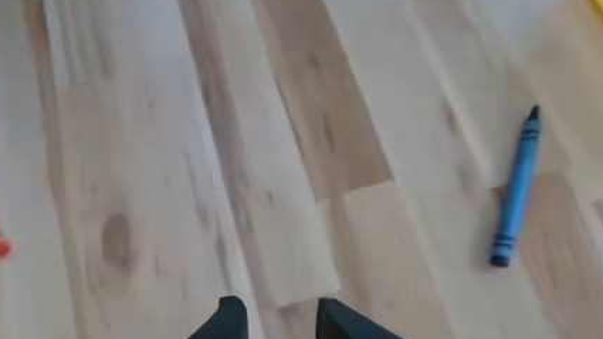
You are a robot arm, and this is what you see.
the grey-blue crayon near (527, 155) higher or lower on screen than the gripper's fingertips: higher
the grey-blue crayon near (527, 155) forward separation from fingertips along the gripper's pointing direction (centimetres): 13.9
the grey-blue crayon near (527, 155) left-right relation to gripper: right
